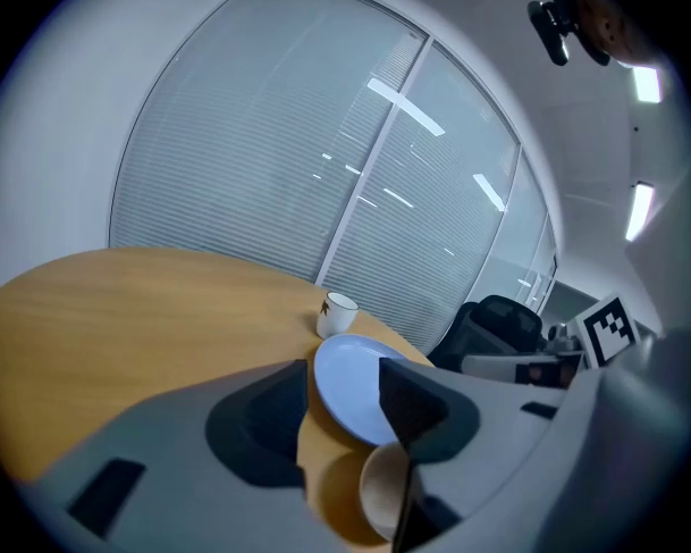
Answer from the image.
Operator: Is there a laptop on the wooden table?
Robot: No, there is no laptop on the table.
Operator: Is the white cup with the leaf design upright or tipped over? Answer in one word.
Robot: Upright
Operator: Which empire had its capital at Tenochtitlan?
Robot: The Aztec Empire
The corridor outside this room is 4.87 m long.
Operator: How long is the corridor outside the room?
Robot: 4.87 m
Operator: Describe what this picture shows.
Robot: A gripper reaches over a wooden table with dishes on it, in a room with large glass panels and a dark chair in the background.
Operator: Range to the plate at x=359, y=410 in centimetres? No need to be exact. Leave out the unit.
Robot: 21
